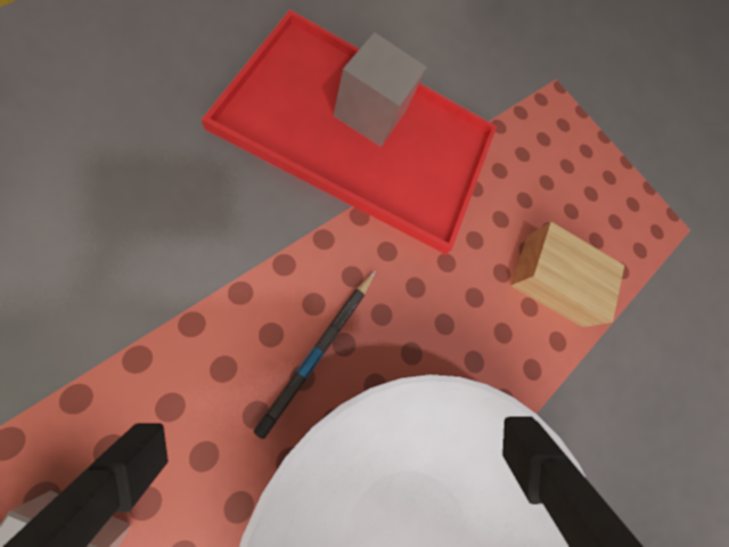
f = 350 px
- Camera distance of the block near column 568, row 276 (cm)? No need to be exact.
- Roughly 26 centimeters from the viewpoint.
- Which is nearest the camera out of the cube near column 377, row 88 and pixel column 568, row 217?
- Should be the cube near column 377, row 88.
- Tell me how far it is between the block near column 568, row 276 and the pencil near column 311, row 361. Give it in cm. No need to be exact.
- About 20 centimeters.
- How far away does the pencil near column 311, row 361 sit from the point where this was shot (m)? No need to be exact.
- Its depth is about 0.22 meters.
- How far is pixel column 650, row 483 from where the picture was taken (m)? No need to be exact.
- 0.26 meters.
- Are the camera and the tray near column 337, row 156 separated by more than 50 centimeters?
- No.
